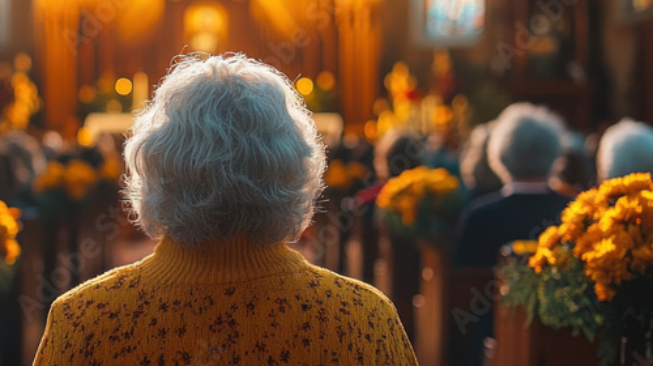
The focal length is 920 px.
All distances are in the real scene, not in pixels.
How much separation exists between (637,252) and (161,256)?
1095 mm

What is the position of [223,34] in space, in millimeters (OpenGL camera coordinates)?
(-1549, 2240, -13730)

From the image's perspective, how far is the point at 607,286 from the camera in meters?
2.05

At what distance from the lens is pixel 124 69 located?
13.7 m

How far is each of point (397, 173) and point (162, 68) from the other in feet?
29.8

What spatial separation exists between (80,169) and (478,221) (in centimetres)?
279

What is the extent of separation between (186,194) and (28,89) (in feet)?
39.5

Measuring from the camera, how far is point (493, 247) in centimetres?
350

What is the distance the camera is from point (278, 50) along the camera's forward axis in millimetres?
13983

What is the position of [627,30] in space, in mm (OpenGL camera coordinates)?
(4092, 2093, -13153)

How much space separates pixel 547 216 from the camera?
344 cm

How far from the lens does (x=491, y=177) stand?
479 centimetres

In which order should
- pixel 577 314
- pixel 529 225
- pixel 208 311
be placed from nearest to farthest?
1. pixel 208 311
2. pixel 577 314
3. pixel 529 225

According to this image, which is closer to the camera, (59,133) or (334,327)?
(334,327)

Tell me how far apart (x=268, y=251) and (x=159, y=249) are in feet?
0.55

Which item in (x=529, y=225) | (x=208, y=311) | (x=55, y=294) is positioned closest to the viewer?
(x=208, y=311)

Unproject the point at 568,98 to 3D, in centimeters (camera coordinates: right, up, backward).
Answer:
(335, 118, -1330)

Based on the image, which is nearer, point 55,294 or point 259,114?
point 259,114

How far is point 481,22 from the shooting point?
14437 mm

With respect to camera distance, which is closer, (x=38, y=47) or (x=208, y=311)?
(x=208, y=311)

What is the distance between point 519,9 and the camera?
1364 centimetres

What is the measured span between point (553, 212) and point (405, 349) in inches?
83.3

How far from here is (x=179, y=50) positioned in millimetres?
13435
